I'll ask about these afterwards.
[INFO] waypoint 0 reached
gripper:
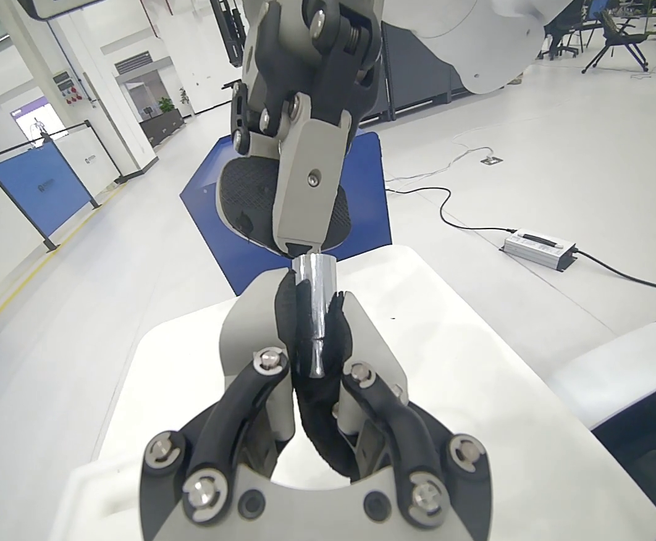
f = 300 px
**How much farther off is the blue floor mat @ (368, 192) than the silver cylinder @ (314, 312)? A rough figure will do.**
0.5 m

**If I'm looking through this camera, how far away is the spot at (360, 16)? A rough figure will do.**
0.1 m

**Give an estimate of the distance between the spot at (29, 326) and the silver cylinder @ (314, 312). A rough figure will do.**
3.1 m

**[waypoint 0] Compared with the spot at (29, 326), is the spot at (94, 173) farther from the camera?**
yes

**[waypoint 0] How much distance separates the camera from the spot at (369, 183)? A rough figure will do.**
0.6 m

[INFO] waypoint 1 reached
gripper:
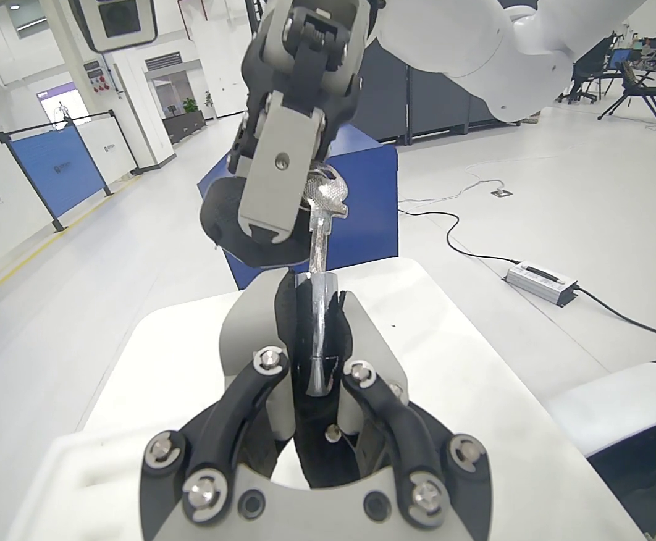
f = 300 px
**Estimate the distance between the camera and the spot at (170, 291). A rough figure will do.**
1.9 m

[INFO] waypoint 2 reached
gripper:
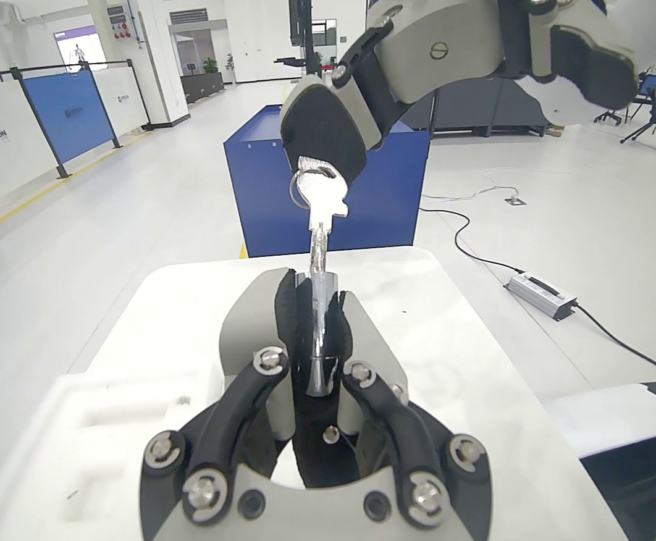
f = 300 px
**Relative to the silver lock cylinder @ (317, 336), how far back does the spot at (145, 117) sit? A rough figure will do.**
5.0 m

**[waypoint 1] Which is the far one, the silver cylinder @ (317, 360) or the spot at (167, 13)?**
the spot at (167, 13)

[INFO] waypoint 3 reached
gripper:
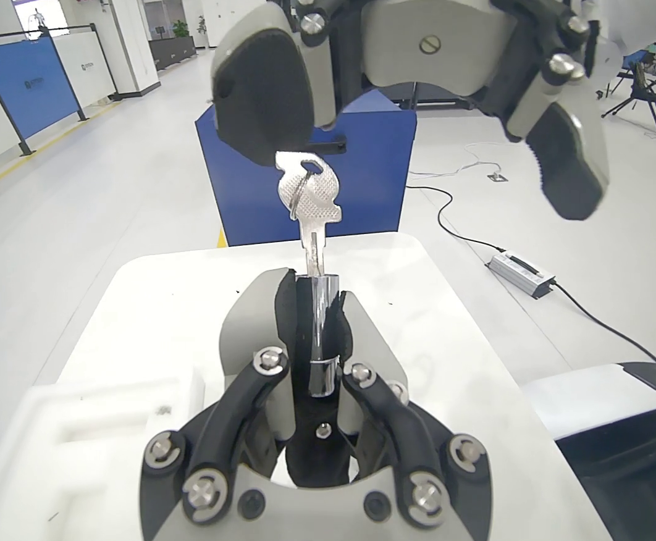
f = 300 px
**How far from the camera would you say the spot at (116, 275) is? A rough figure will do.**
0.5 m

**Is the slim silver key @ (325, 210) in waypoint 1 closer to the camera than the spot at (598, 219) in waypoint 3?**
yes

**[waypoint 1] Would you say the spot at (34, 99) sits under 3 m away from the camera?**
no

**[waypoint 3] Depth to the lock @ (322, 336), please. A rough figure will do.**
0.1 m

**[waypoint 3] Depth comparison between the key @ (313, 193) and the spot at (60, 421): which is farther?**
the spot at (60, 421)

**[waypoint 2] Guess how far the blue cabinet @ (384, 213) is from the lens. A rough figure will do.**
0.7 m

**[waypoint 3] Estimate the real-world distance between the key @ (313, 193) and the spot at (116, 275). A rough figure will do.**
0.6 m

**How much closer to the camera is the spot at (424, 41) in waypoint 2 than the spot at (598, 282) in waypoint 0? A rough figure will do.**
1.1 m

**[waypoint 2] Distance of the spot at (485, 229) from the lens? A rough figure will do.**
2.1 m

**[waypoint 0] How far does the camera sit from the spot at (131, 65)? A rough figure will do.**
5.6 m

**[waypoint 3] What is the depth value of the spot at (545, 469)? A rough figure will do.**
0.3 m

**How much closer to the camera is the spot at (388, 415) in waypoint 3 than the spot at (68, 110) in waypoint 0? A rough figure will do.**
4.3 m

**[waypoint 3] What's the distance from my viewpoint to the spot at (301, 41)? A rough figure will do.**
0.1 m

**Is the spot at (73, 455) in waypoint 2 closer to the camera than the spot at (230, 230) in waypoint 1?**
no

